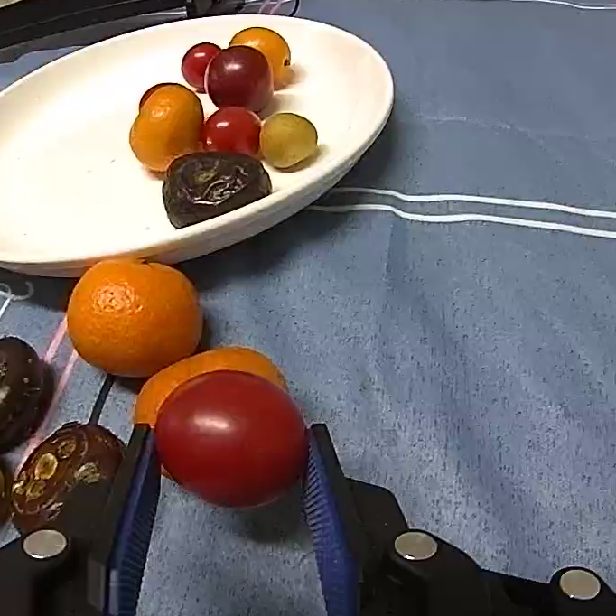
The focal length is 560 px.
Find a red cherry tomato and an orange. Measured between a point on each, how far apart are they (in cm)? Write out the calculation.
Red cherry tomato: at (230, 436), depth ≈ 10.4 cm
Orange: at (135, 318), depth ≈ 16.7 cm
Gap across the image ≈ 3.5 cm
Depth gap = 16.7 − 10.4 = 6.3 cm
Distance = √(gap across the image² + depth gap²) = √(3.5² + 6.3²) = 7.2 cm
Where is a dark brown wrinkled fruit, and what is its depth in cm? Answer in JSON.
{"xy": [80, 452], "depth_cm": 15.1}
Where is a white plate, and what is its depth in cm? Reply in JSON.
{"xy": [40, 183], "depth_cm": 29.3}
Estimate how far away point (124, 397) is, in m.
0.188
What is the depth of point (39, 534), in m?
0.076
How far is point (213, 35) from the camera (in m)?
0.351
